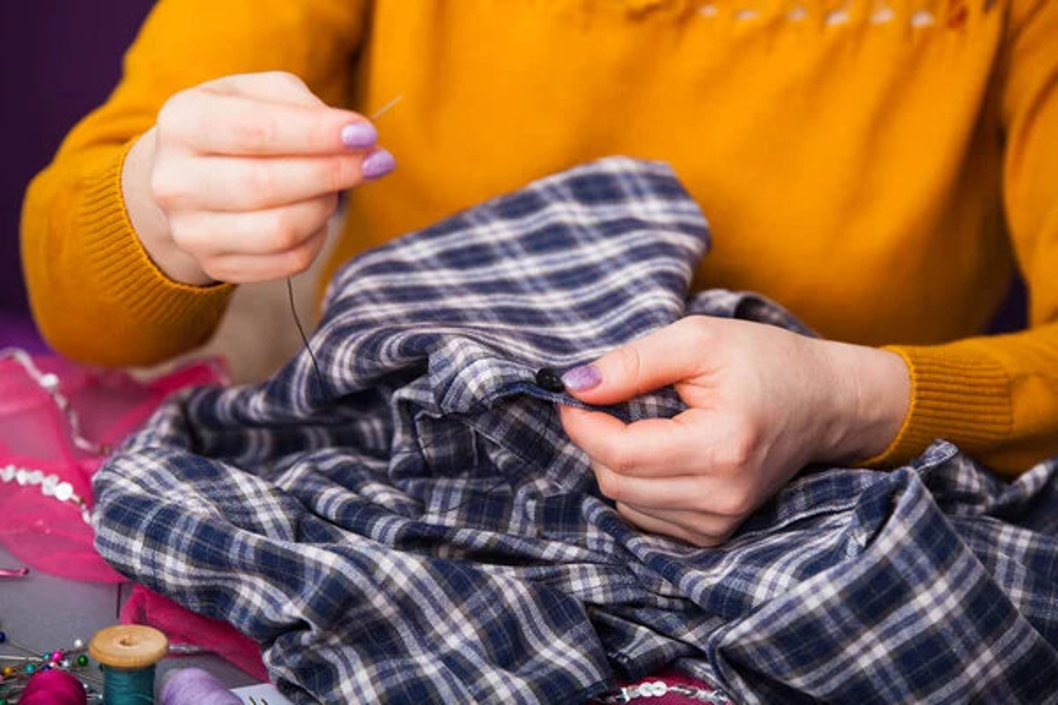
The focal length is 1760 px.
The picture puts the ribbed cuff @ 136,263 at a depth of 665 millimetres.
